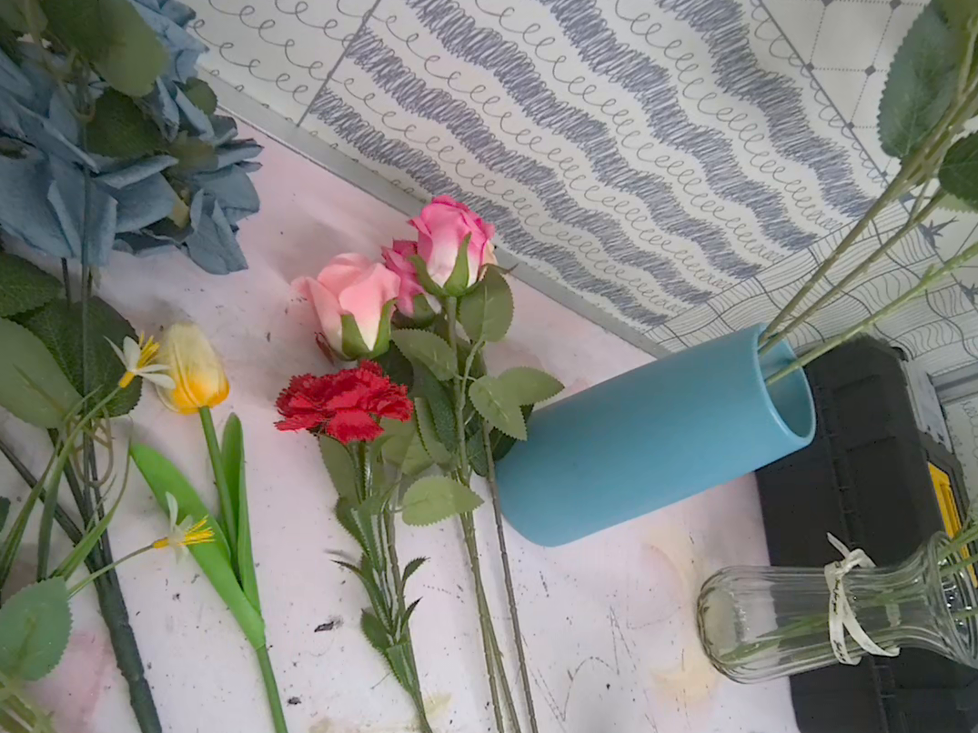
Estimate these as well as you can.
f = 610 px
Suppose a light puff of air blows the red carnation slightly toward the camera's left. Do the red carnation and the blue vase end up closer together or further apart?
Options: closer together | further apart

further apart

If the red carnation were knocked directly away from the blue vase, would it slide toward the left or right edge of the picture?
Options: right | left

left

